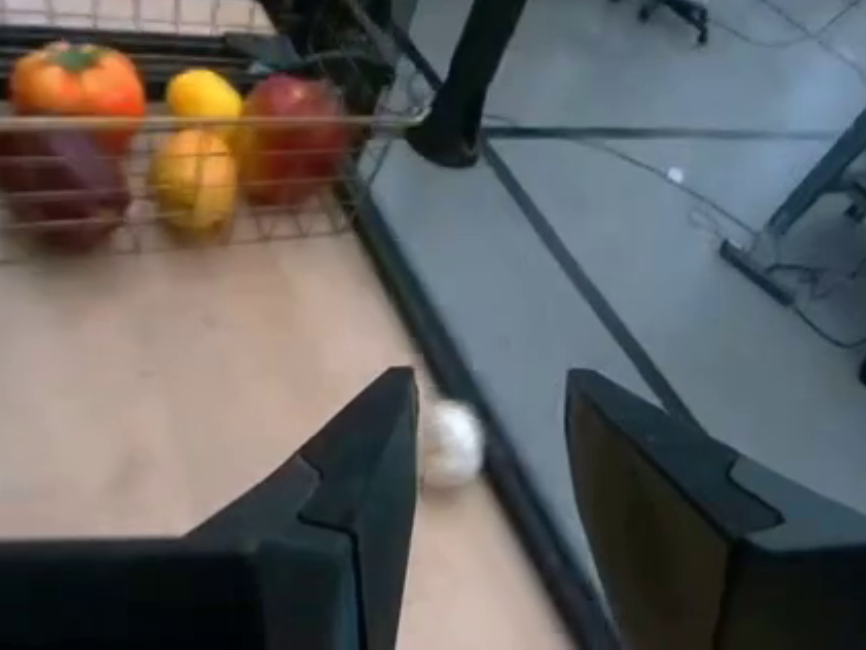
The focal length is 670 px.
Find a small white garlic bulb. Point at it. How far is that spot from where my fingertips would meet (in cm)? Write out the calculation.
Where the fingertips would meet: pixel (492, 395), depth ≈ 10.9 cm
Small white garlic bulb: pixel (449, 422), depth ≈ 36.1 cm
Forward = object depth - fingertip depth = 36.1 - 10.9 = 25.2 cm
Right of the fingertips ≈ 0.1 cm
Down from the fingertips ≈ 5.7 cm
Total distance = √(forward² + right² + down²) = √(25.2² + 0.1² + 5.7²) = 25.8 cm
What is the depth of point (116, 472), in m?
0.329
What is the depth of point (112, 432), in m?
0.342
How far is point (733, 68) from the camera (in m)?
3.746
